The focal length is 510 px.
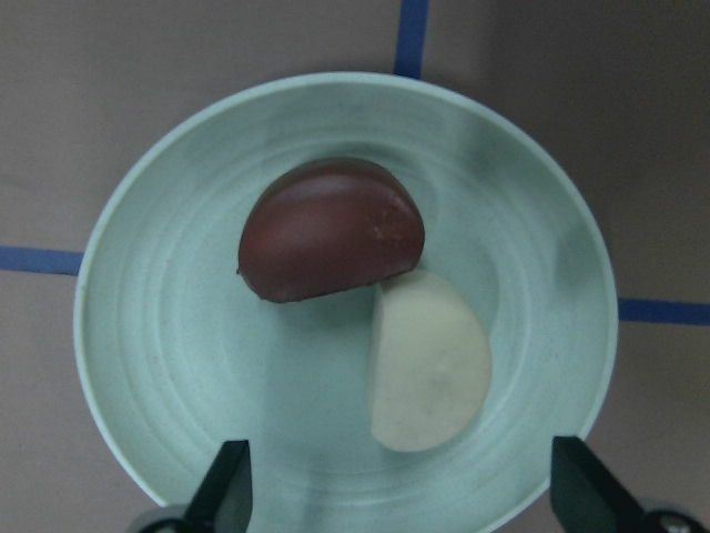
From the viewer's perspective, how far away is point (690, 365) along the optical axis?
0.733 feet

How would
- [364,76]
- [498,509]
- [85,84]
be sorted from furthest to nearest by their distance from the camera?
1. [498,509]
2. [85,84]
3. [364,76]

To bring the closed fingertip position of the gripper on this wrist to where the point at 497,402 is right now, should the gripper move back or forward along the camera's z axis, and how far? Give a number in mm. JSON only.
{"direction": "forward", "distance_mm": 61}

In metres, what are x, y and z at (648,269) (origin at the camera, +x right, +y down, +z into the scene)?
(0.118, 0.002, 0.210)

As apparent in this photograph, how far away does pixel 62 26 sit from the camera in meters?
0.179

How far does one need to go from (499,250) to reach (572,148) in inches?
1.86

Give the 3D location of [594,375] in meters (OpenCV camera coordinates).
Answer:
(0.090, 0.042, 0.197)

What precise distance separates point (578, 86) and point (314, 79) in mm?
99

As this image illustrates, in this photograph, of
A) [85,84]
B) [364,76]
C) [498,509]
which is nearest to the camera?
[364,76]

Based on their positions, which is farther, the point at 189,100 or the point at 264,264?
the point at 189,100

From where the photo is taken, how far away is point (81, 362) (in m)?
0.186

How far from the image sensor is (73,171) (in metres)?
0.193

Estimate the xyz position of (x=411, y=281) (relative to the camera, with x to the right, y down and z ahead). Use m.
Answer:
(0.018, 0.006, 0.181)

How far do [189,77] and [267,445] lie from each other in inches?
6.04

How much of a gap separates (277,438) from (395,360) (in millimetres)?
81

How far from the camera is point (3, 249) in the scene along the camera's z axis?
0.658 feet

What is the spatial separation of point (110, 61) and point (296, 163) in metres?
0.075

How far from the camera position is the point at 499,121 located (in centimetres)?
16.7

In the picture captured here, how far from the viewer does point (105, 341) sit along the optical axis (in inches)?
7.55

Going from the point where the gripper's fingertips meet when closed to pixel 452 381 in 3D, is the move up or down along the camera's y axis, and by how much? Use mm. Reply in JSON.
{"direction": "up", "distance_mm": 19}

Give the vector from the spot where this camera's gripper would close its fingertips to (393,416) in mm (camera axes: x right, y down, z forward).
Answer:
(0, -5, 20)

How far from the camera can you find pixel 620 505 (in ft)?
0.364

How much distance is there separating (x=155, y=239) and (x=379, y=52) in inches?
4.20

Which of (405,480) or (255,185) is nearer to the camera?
(255,185)

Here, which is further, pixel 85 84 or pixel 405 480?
pixel 405 480

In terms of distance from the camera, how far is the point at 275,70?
185 millimetres

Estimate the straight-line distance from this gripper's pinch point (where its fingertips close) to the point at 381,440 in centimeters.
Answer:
2.5
